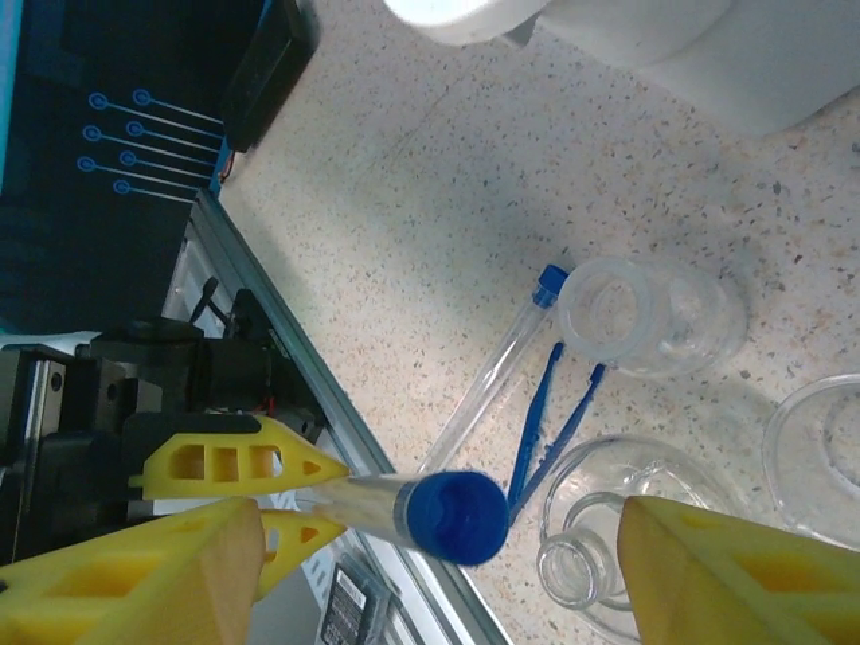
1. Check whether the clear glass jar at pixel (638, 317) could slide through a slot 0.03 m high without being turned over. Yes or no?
no
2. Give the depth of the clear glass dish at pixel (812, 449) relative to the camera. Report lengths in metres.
about 0.192 m
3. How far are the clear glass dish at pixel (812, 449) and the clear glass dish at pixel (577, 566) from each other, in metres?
about 0.104 m
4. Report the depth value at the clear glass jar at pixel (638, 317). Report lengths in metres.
about 0.162 m
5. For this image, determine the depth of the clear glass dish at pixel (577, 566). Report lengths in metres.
about 0.161 m
